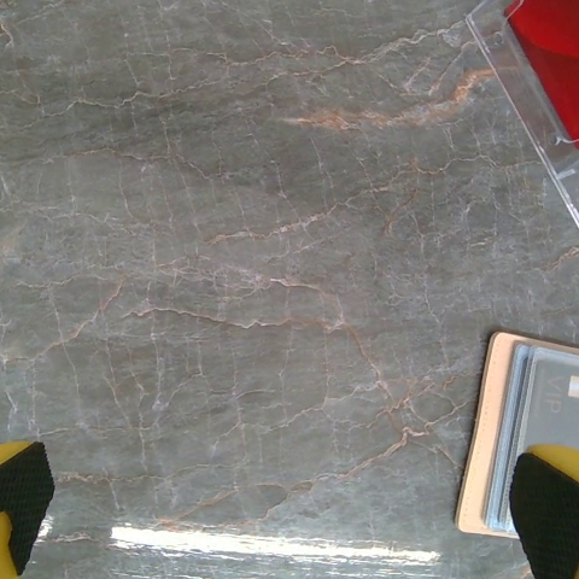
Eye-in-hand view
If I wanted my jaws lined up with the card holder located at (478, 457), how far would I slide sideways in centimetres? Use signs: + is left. -10.2
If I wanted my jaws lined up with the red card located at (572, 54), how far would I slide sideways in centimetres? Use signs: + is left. -14.3
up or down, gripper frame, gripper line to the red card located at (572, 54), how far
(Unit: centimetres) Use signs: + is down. -7.6
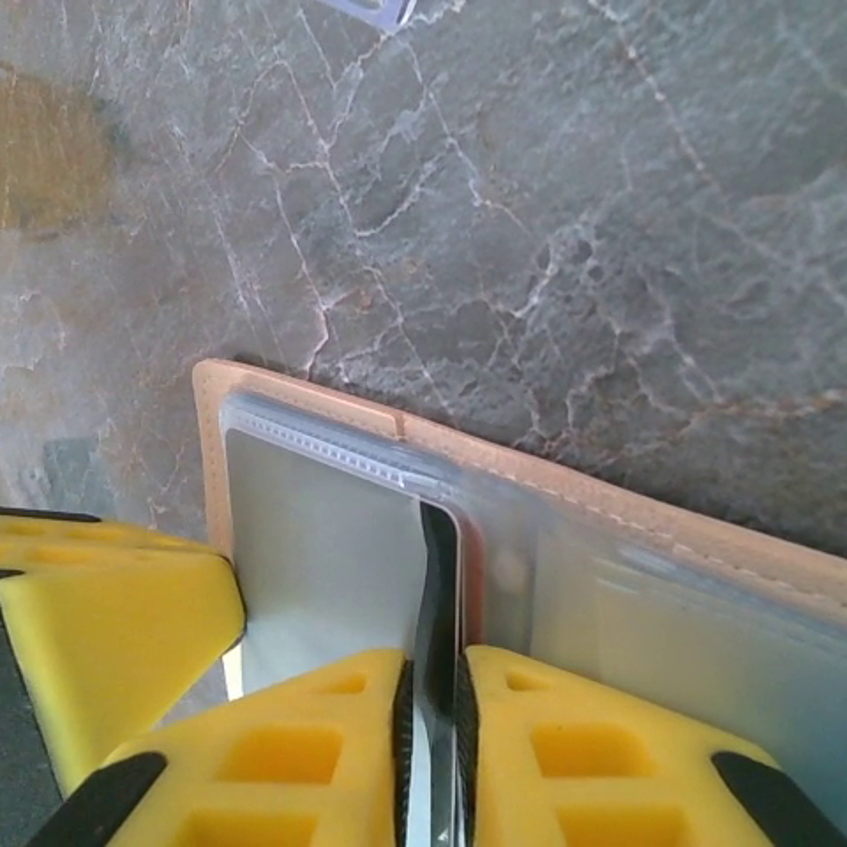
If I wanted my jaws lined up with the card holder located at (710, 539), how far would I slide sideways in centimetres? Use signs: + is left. -2.7
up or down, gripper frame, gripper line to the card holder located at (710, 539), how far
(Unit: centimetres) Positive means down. -3.2
